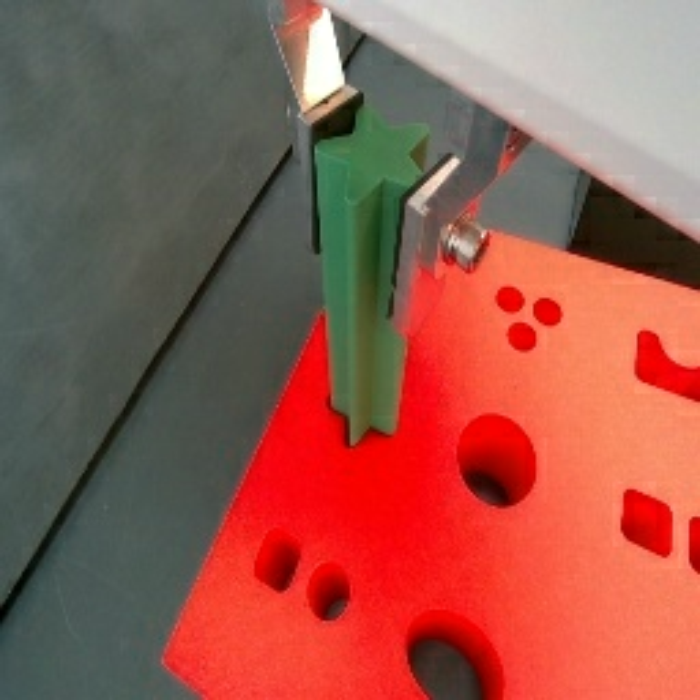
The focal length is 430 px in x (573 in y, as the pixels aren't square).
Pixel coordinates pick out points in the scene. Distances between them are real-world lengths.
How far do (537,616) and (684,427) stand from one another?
10.0 cm

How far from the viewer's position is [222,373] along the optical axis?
30.3 centimetres

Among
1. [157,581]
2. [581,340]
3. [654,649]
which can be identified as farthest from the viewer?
[157,581]

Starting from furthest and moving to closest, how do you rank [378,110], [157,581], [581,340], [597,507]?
[378,110] > [157,581] > [581,340] > [597,507]

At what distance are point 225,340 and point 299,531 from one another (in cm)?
15.5

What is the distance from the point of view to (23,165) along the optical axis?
0.262m

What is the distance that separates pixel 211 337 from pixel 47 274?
106 millimetres

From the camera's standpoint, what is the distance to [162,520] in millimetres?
258

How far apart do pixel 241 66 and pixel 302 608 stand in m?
0.345

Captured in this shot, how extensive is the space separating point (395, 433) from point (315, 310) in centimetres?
13.2

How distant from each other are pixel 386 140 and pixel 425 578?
13.1 cm

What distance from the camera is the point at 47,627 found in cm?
23.7

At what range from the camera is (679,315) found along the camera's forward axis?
22.1cm

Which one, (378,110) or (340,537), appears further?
(378,110)

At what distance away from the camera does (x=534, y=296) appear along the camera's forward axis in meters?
0.237

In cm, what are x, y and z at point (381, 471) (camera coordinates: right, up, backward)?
(1.9, -4.2, -20.2)

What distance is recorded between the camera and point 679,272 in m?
0.268

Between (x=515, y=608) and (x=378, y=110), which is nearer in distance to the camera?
(x=515, y=608)

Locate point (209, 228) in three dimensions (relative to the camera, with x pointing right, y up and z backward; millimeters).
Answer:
(-108, 76, -347)

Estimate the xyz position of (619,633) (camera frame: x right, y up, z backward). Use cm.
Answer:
(10.6, -8.0, -16.2)

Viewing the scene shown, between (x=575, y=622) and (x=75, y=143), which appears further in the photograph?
(x=75, y=143)

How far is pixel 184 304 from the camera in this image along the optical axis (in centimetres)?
32.7

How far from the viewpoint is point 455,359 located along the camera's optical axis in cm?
22.5
